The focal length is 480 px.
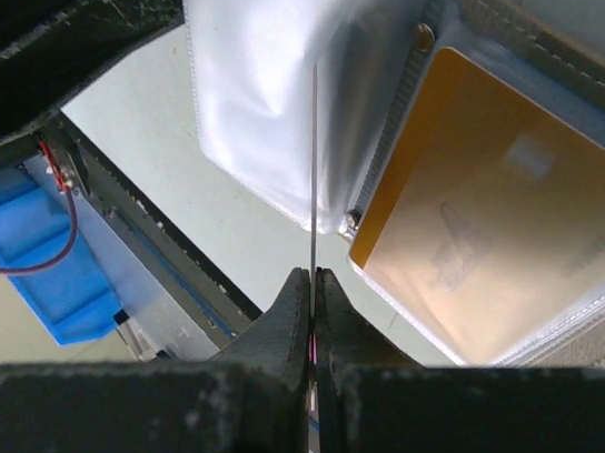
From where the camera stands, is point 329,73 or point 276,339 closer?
point 276,339

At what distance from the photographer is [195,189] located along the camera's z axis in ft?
0.899

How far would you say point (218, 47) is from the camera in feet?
0.458

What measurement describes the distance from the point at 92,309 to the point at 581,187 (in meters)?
0.809

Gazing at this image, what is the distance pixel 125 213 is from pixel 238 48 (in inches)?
13.00

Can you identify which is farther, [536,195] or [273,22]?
[273,22]

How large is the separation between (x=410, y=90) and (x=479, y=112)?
2.4 centimetres

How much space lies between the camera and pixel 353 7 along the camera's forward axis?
10.5cm

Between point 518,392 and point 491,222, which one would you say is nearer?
point 518,392

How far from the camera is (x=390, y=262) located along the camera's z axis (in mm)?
145

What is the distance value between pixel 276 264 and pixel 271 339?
0.156m

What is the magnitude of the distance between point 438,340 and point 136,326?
78.6cm

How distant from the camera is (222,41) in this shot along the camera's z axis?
0.137 metres

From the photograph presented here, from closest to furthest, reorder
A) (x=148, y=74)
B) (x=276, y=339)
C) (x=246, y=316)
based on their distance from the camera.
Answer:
(x=276, y=339)
(x=148, y=74)
(x=246, y=316)

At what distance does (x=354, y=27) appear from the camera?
4.27 inches

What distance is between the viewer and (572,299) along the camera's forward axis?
106mm

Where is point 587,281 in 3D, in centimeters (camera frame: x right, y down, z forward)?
(6.1, 1.2, 10.1)

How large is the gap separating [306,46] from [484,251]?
67 mm

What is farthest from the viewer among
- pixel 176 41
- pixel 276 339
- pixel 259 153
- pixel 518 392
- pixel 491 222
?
pixel 176 41

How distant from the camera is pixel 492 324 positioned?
0.420 feet

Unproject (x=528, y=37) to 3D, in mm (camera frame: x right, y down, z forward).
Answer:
(44, -37, 90)

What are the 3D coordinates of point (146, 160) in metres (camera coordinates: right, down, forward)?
(-0.101, -0.043, 0.310)

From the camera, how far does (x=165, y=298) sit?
49.8 cm
